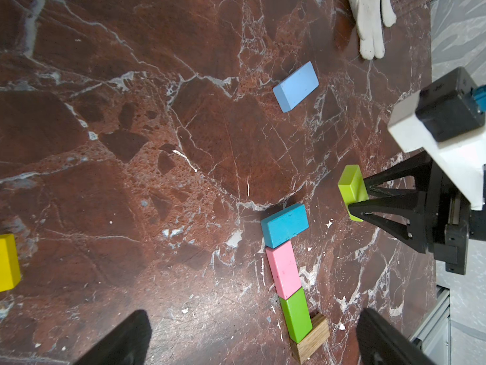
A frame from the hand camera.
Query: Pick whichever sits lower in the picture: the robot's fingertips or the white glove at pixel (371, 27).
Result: the robot's fingertips
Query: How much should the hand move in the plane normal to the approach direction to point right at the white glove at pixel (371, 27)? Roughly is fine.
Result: 0.19 meters right / 0.15 meters up
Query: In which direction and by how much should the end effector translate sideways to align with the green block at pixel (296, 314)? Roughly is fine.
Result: 0.05 meters right
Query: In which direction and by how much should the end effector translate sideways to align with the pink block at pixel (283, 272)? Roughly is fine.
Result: 0.04 meters right
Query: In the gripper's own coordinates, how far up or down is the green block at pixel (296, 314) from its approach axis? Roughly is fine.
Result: 0.16 meters down
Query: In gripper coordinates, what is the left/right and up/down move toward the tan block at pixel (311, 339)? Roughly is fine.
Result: 0.07 meters right / 0.20 meters down
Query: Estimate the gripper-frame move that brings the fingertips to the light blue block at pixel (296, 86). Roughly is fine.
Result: 0.05 meters right / 0.08 meters up / 0.22 meters forward
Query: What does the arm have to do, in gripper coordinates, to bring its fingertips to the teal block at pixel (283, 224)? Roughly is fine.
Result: 0.03 meters right / 0.05 meters down / 0.15 meters forward
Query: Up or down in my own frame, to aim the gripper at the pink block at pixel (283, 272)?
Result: down
